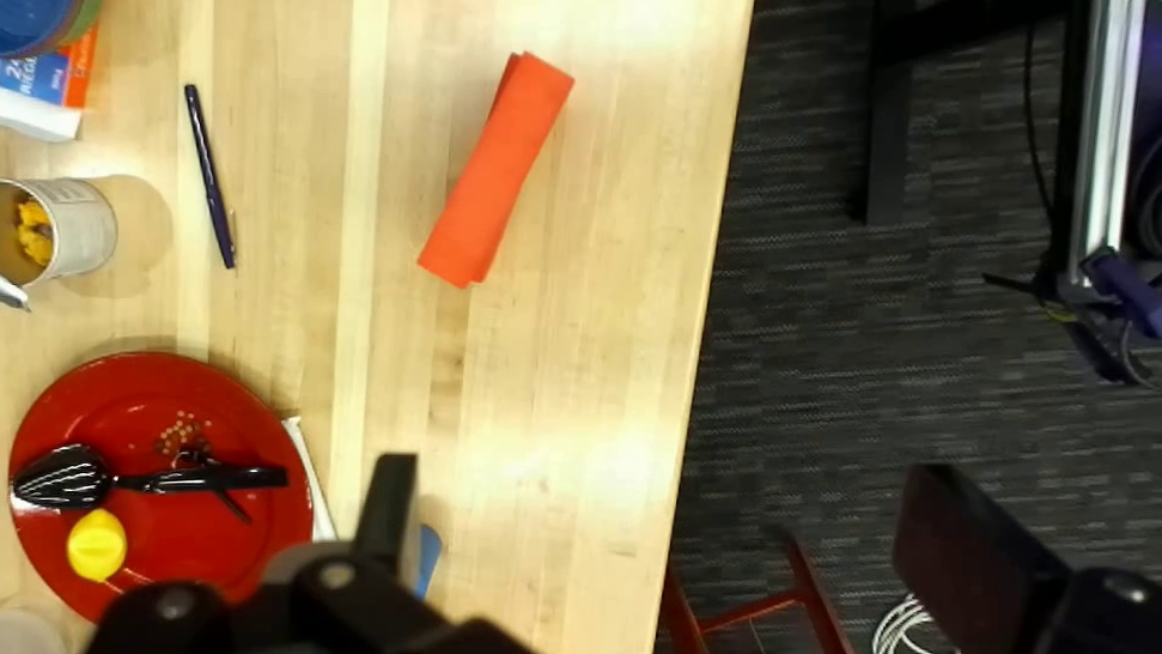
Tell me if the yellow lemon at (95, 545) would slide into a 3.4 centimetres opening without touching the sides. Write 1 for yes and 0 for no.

0

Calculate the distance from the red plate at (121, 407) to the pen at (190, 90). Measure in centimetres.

26 centimetres

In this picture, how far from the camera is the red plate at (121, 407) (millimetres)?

723 millimetres

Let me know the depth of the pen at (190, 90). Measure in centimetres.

67 centimetres

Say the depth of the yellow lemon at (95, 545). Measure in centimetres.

72 centimetres

